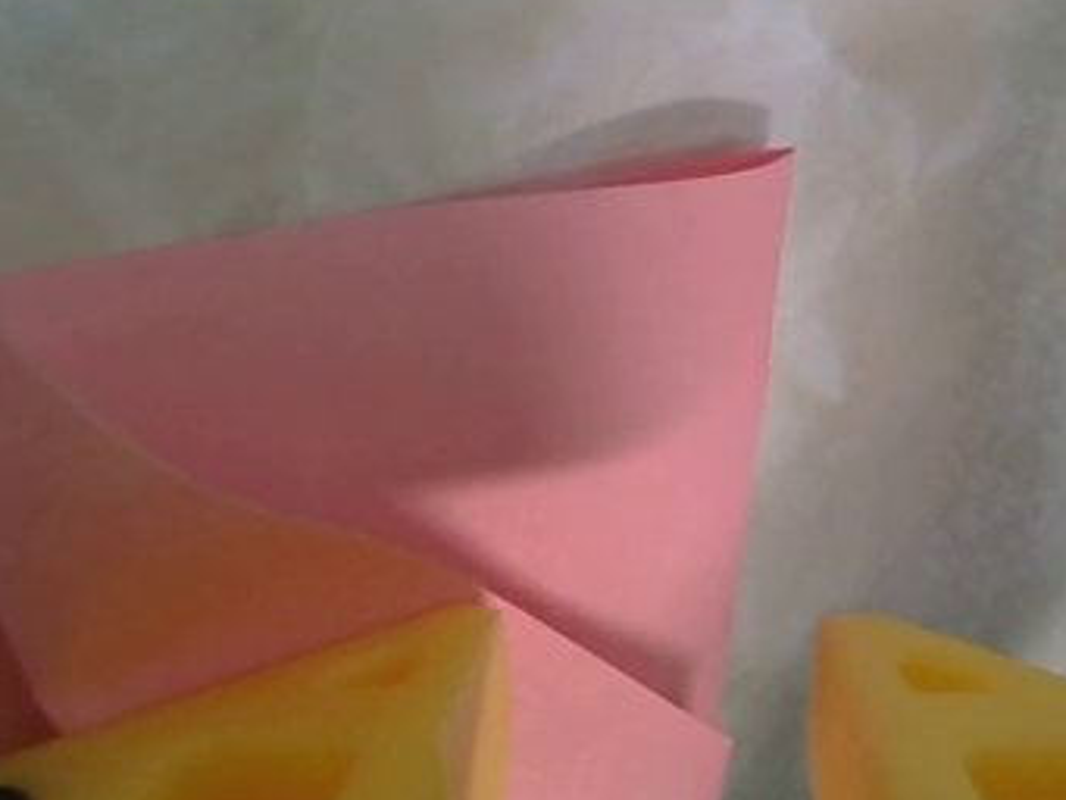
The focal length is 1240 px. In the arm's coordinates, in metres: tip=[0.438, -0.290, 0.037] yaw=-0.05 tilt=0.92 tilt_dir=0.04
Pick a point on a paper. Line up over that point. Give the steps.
Paper: pixel (454, 367)
Spot straight below the gripper: (508, 584)
Error right in the image ≈ -0.003 m
Error up in the image ≈ 0.022 m
Image right, in the arm's axes = (cos(yaw), sin(yaw)) = (cos(-0.05), sin(-0.05)) = (0.999, -0.050)
Image up, in the arm's axes = (-sin(yaw), cos(yaw)) = (0.050, 0.999)
Move = error right × image right + error up × image up = -0.003 × (0.999, -0.050) + 0.022 × (0.050, 0.999) = (-0.002, 0.022) m
New position = tip + move = (0.438, -0.290) + (-0.002, 0.022) = (0.436, -0.268) m
Length of the move = √((-0.002)² + 0.022²) = 0.022 m
Lined up before the move (within 0.02 m)? 0.022 ≥ 0.02, so no
